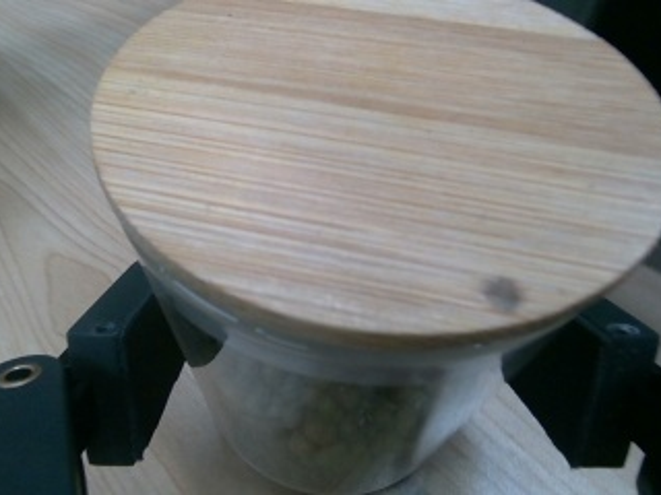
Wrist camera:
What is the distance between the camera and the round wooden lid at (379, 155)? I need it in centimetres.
5.8 cm
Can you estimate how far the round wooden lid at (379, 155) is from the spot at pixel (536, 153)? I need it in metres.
0.021 m
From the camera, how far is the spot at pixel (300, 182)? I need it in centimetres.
5.5 cm
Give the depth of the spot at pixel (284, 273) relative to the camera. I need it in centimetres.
4.8 cm
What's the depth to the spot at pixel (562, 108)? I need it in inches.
2.6 in
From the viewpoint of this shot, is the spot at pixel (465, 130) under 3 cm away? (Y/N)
N
